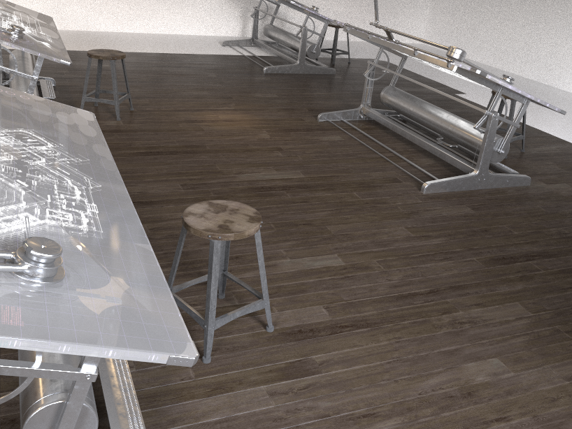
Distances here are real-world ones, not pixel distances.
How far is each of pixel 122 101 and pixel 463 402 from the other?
171 inches

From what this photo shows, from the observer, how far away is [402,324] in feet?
9.23

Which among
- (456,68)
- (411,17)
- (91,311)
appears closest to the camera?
(91,311)

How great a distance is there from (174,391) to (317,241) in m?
1.42

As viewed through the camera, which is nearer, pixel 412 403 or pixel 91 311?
pixel 91 311

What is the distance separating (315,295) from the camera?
2.96m

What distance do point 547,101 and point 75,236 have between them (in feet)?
23.4

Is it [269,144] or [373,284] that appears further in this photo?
[269,144]

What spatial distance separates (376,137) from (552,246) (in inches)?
82.7

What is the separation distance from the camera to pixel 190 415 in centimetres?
218

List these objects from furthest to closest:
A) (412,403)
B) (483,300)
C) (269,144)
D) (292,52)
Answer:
(292,52) > (269,144) > (483,300) > (412,403)

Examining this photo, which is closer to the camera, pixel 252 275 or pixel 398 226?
pixel 252 275

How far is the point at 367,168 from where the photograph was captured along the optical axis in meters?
4.68

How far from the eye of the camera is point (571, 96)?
26.5 ft

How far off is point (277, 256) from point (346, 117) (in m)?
2.89

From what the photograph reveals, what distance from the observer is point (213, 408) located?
2.22 meters

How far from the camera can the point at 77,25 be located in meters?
8.88

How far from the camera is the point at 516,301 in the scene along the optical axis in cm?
309

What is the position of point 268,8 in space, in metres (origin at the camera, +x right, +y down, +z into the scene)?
(-0.29, -3.33, 9.84)

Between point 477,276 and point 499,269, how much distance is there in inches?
7.2

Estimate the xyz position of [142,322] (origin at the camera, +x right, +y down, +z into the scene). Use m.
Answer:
(-0.35, 0.26, 1.52)

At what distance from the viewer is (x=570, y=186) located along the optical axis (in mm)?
4766

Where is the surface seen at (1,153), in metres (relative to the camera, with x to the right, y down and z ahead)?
(-0.99, -0.21, 2.16)
